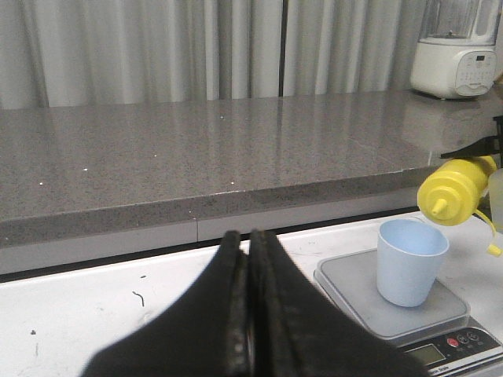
### Find the distance between the bottle located at column 452, row 191 and the cup located at column 409, row 261. Give it in inches. Reply in plain English.
The straight-line distance between the bottle and the cup is 3.8 in.

### The cup: how long? Give it in inches. Reply in plain English.
The physical length of the cup comes to roughly 4.0 in.

### How far does the scale lie from the point of view of this shot? Give it in inches. Reply in plain English.
From the lens, the scale is about 17.9 in away.

